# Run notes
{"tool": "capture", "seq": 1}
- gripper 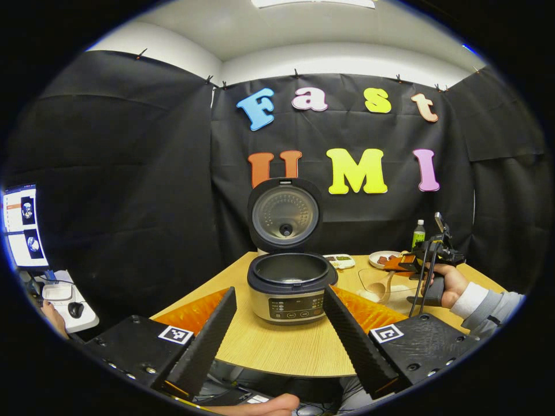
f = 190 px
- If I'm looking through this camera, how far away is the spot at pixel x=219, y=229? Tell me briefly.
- Close to 108.5 cm.
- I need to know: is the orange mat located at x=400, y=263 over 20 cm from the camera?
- Yes.
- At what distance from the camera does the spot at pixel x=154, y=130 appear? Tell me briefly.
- That's 71.3 cm.
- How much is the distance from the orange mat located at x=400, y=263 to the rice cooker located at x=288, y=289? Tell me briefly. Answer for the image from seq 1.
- ~25.0 cm
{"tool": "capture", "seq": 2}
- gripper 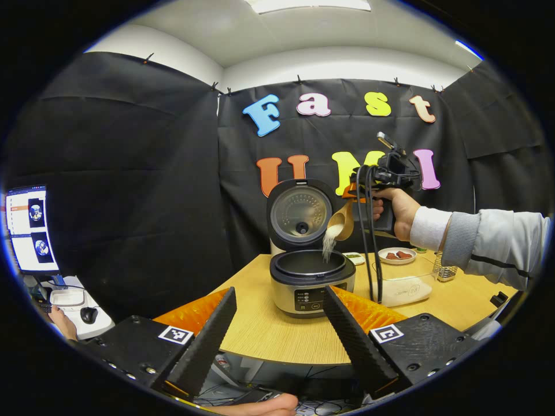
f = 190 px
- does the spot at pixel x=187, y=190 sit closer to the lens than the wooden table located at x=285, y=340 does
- No.
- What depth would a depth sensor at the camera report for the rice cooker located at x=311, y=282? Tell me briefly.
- About 37.3 cm.
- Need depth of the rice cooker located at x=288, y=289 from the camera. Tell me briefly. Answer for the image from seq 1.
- Close to 35.4 cm.
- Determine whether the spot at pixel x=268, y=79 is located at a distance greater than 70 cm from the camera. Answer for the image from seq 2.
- Yes.
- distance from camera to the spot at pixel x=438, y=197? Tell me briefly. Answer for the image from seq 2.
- Roughly 82.3 cm.
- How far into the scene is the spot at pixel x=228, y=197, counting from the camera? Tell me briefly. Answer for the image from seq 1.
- Around 105.6 cm.
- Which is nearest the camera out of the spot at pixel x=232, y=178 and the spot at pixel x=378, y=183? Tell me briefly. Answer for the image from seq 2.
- the spot at pixel x=378, y=183
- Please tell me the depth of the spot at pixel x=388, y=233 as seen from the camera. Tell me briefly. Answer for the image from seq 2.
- Estimated at 27.0 cm.
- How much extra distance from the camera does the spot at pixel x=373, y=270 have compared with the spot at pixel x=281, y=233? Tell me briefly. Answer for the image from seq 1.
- The spot at pixel x=373, y=270 is 11.0 cm farther back.
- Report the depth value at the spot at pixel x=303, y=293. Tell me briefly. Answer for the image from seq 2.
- It's 37.1 cm away.
